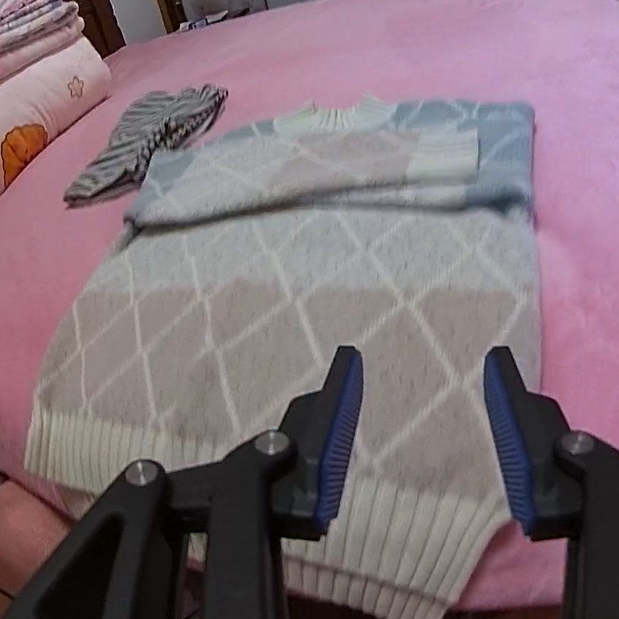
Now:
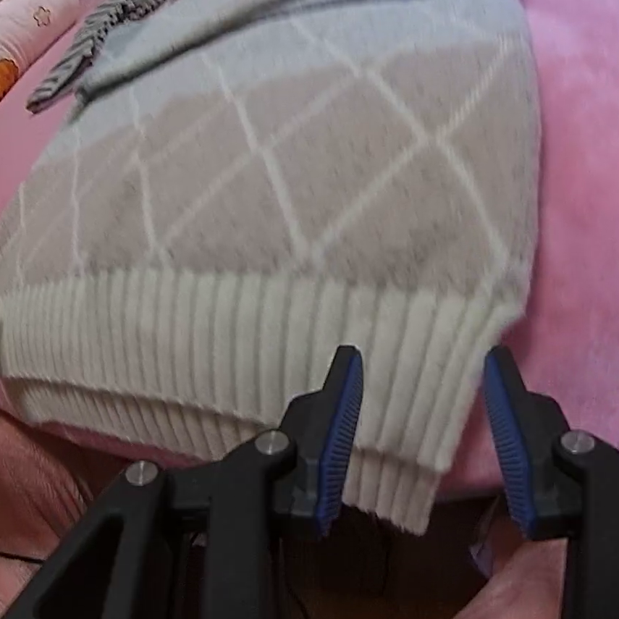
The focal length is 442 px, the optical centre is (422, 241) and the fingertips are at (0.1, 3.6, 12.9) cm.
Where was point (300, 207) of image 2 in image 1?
[363, 428]
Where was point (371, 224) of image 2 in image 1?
[416, 447]
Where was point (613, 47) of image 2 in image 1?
[604, 287]
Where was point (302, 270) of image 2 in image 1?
[365, 473]
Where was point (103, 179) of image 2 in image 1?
[172, 343]
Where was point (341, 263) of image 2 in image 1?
[394, 472]
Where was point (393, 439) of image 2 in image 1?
[420, 581]
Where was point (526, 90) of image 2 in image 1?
[533, 351]
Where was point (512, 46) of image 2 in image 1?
[526, 301]
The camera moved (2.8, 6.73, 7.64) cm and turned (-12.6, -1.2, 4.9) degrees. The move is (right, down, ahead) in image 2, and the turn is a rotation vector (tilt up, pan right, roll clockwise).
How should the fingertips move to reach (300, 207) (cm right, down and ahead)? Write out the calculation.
Match in image 1: (363, 428)
Lens distortion: too large to triangulate
Depth by eye ≈ 17.6 cm
Right of the camera = (x - centre x) · depth / focal length = (300 - 422) · 17.6 / 442 = -4.9 cm
Down from the camera = (y - centre y) · depth / focal length = (207 - 241) · 17.6 / 442 = -1.4 cm
Offset = (right, down, depth) - fingertips = (-4.9, -1.4, 17.6) - (0.1, 3.6, 12.9) = (-5.0, -5.0, 4.7) cm
If I closed now, would that point be between the fingertips? no
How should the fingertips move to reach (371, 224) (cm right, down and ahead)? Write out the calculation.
Match in image 1: (416, 447)
Lens distortion: too large to triangulate
Depth by eye ≈ 16.4 cm
Right of the camera = (x - centre x) · depth / focal length = (371 - 422) · 16.4 / 442 = -1.9 cm
Down from the camera = (y - centre y) · depth / focal length = (224 - 241) · 16.4 / 442 = -0.6 cm
Offset = (right, down, depth) - fingertips = (-1.9, -0.6, 16.4) - (0.1, 3.6, 12.9) = (-2.0, -4.2, 3.5) cm
If I closed now, would that point be between the fingertips? no
